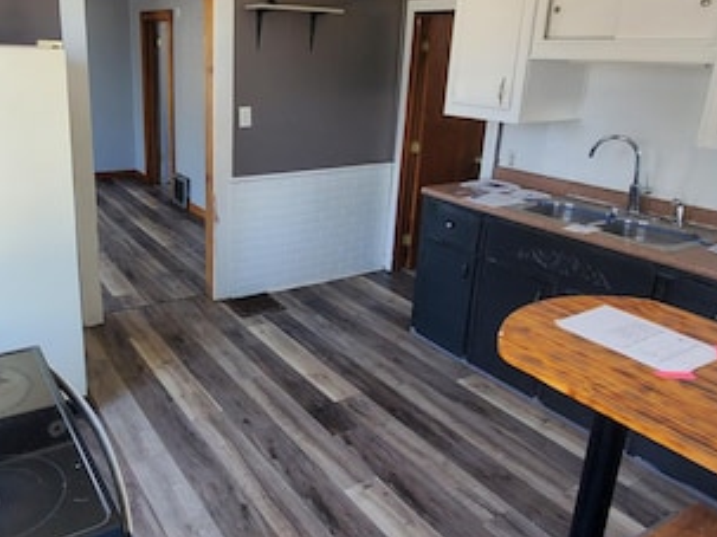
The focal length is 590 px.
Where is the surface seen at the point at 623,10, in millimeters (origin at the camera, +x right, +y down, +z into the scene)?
(1105, -1119, 2647)

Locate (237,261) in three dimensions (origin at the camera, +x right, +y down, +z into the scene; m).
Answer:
(-0.86, -0.06, 3.96)

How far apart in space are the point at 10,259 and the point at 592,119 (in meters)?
3.00

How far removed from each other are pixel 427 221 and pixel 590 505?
2.01 meters

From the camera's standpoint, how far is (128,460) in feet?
8.07

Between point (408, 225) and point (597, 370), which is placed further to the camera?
point (408, 225)

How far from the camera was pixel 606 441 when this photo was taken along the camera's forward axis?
1.55 m

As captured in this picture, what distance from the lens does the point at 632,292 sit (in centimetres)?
265

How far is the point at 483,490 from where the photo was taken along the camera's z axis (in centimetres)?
256

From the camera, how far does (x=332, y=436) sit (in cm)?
277

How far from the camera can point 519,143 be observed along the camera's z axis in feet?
12.1

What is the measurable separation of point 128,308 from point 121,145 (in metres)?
3.80

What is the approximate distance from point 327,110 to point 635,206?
1.97 m

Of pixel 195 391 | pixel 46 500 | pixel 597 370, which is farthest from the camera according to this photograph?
pixel 195 391

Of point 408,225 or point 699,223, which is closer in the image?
point 699,223

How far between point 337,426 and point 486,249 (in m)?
1.17

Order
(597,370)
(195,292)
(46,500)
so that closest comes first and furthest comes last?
(46,500)
(597,370)
(195,292)

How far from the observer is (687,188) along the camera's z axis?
10.1 feet

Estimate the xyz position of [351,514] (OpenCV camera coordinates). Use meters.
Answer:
(-0.05, 0.92, 2.35)

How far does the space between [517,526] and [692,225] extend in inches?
64.4

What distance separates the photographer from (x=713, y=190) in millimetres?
2988

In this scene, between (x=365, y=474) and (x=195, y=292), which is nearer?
(x=365, y=474)

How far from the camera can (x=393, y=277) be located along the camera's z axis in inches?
183
